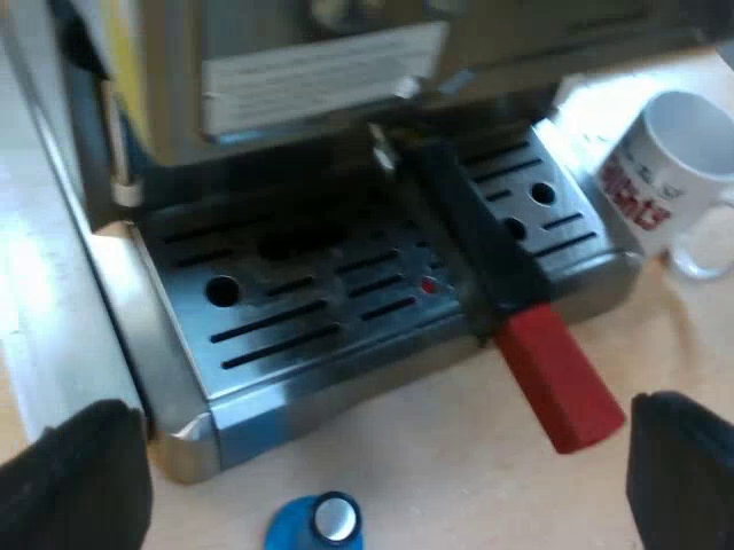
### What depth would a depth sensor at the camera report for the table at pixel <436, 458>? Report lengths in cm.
about 40.7 centimeters

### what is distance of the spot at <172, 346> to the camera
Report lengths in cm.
about 34.6 centimeters

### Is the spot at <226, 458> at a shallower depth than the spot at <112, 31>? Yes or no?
no

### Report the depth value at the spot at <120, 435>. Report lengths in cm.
about 10.9 centimeters

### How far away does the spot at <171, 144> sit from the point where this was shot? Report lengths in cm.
about 18.3 centimeters

